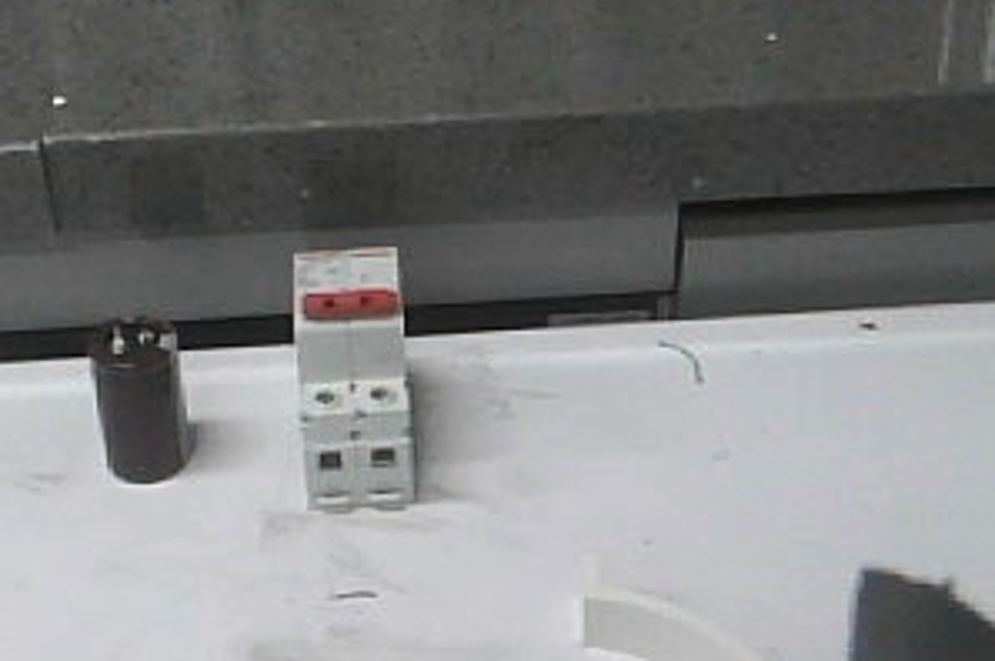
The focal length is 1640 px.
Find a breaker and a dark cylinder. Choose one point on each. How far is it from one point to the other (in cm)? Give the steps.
Breaker: pixel (348, 302), depth ≈ 51.9 cm
Dark cylinder: pixel (135, 358), depth ≈ 53.6 cm
Difference across the image ≈ 7.2 cm
Depth difference = 53.6 − 51.9 = 1.7 cm
Straight-line distance = √(difference across the image² + depth difference²) = √(7.2² + 1.7²) = 7.4 cm
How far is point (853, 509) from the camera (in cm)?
53.3
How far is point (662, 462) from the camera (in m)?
0.556
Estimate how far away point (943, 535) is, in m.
0.521
